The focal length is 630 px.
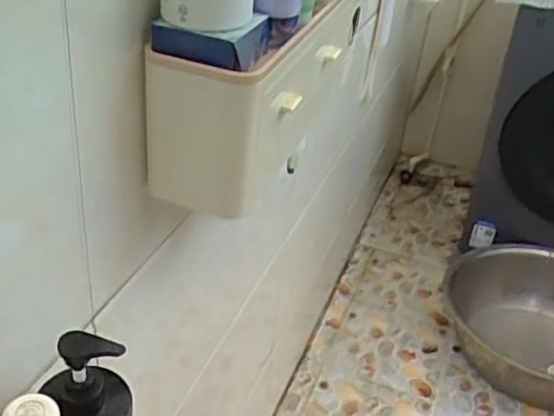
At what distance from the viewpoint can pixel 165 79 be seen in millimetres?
477

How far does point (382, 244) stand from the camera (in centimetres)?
230.8

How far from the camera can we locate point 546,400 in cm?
170.5

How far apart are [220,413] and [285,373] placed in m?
0.240

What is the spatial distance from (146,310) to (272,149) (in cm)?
133.1

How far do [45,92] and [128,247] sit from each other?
0.654ft

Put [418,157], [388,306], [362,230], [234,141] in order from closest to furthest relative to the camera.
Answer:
1. [234,141]
2. [388,306]
3. [362,230]
4. [418,157]

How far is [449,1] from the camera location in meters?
2.442

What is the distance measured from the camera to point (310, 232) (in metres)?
1.940

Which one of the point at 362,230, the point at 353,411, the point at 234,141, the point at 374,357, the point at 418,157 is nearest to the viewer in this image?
the point at 234,141

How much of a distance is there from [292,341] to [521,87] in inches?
38.40

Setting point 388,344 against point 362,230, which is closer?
point 388,344

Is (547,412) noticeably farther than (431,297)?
No

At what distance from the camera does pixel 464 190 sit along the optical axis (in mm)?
2843

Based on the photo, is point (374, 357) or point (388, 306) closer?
point (374, 357)

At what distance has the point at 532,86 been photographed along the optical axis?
1.841m

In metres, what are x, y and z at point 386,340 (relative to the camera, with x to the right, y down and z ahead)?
(0.319, 0.388, 1.887)

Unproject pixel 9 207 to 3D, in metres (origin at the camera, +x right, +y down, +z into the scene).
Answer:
(-0.169, 0.000, 0.382)

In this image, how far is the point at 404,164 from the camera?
2.837 metres

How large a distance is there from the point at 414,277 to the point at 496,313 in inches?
11.66

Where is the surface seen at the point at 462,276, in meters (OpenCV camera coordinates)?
(0.548, 0.204, 1.926)

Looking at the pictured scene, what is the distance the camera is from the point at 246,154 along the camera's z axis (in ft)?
1.709

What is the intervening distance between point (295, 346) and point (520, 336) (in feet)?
2.134
